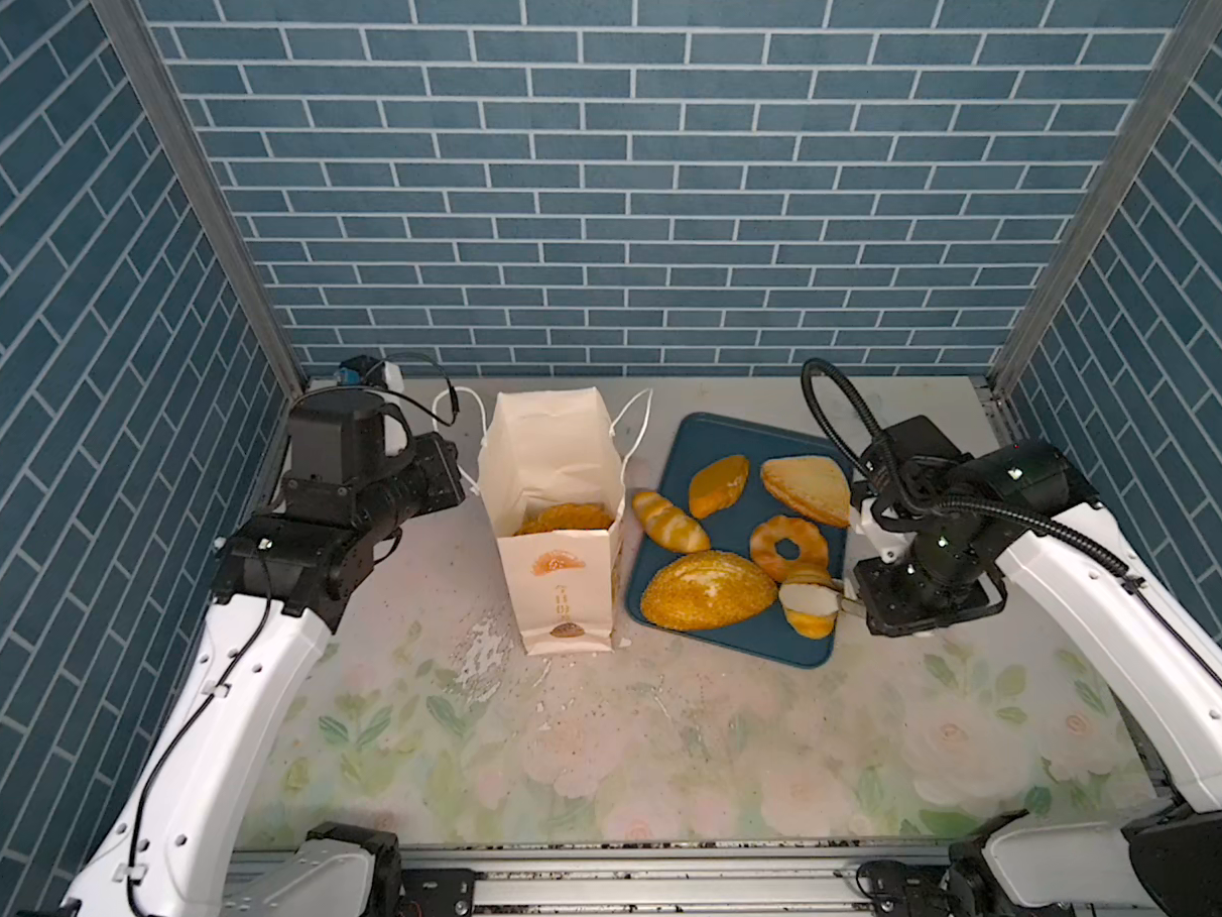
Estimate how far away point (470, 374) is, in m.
1.29
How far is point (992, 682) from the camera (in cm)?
91.3
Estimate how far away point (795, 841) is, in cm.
81.8
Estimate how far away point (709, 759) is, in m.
0.85
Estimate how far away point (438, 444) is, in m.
0.64
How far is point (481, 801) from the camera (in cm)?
82.4
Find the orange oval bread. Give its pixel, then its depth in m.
(718, 484), 1.045 m
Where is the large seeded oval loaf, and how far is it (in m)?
(696, 591), 0.930 m
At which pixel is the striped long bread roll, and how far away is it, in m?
(664, 520), 1.018 m
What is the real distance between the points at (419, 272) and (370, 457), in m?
0.65
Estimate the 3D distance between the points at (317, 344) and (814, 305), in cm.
81.6
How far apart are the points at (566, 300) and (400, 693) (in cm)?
62.2
